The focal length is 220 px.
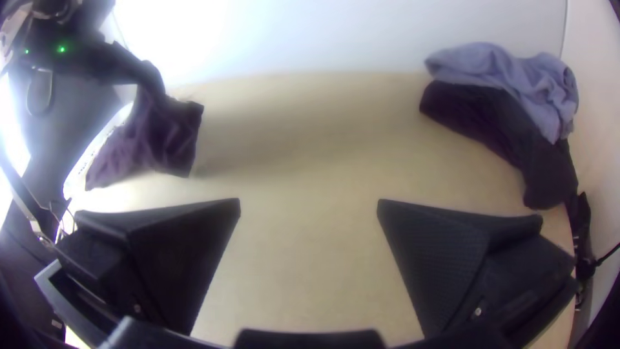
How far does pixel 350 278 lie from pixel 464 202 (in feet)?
0.556

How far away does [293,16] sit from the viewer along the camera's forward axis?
1.782 feet

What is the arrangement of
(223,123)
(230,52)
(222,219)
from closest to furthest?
(222,219) → (223,123) → (230,52)

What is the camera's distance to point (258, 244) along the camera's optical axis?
250 millimetres

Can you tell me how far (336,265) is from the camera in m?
0.216

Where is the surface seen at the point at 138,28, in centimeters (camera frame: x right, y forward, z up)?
(-83.1, 70.8, 57.7)

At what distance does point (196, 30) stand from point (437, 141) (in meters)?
0.828

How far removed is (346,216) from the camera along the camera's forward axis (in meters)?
0.256

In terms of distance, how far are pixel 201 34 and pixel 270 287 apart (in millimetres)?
811

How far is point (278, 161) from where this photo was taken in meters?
0.343

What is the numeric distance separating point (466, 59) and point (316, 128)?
0.282 metres

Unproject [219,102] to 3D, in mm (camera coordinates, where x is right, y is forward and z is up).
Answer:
(-236, 536, 119)

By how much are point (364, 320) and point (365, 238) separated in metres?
0.096

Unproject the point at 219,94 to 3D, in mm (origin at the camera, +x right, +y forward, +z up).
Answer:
(-254, 574, 152)

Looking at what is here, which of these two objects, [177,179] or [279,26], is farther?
[279,26]

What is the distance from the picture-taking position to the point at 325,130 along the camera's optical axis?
1.225 feet

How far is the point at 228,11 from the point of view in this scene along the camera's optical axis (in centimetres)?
57.6

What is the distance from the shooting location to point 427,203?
9.51 inches

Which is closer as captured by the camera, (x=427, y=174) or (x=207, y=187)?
(x=427, y=174)

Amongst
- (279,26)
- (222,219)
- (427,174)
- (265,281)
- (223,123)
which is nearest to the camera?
(222,219)

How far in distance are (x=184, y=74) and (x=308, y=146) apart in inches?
31.65

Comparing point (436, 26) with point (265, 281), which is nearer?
point (265, 281)

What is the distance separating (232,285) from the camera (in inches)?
8.43
